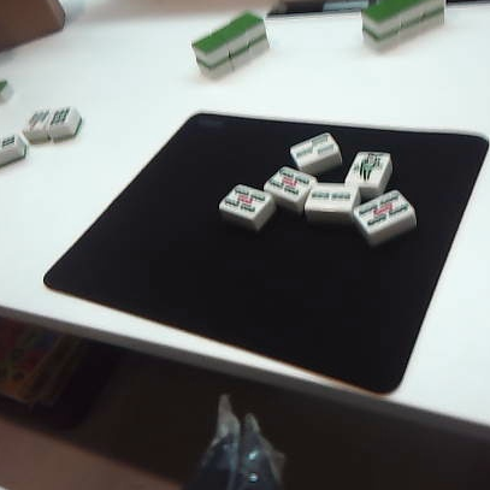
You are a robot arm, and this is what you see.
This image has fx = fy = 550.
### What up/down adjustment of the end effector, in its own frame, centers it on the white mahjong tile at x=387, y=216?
down: 15.5 cm

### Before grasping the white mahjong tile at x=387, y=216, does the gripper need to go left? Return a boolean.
false

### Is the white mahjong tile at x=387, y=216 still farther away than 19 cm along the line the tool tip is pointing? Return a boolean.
true

